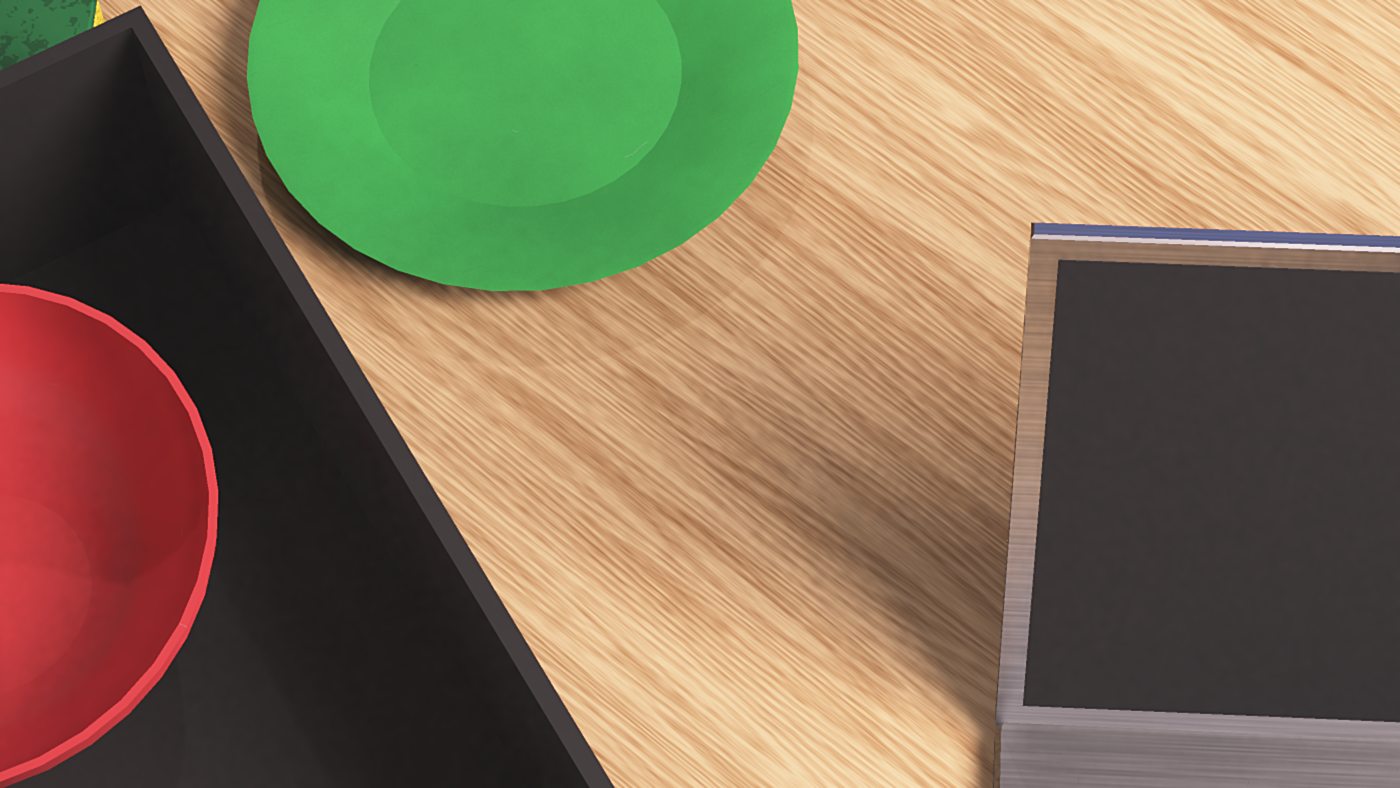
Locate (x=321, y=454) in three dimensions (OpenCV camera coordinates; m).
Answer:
(-0.140, 0.022, 1.367)

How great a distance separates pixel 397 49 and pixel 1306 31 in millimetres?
357

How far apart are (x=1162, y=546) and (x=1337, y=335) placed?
0.348 ft

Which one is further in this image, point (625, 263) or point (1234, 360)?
point (625, 263)

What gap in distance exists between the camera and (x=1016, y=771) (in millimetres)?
1290

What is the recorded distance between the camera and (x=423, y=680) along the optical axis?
1.321 m

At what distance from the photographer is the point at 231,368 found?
1385 mm

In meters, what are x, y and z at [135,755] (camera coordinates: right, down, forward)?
(-0.200, 0.128, 1.310)

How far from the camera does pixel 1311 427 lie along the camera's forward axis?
1.199 m

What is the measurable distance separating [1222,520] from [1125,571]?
0.039m

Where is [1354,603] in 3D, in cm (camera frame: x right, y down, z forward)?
(22.2, 7.1, 125.0)

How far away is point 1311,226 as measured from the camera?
1408 millimetres

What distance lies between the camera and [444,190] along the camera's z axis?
1.420 meters

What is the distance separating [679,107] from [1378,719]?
14.33 inches

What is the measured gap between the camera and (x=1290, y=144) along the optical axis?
1.426m

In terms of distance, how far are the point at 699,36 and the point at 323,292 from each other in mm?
181

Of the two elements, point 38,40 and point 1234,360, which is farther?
point 38,40

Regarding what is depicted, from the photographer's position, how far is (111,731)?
131.5cm

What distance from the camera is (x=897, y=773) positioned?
130.3cm

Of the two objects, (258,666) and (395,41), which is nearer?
(258,666)

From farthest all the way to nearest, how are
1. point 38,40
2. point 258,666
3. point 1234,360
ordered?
point 38,40 → point 258,666 → point 1234,360

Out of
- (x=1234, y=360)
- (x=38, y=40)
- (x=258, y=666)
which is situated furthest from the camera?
(x=38, y=40)

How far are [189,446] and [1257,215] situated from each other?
430 mm
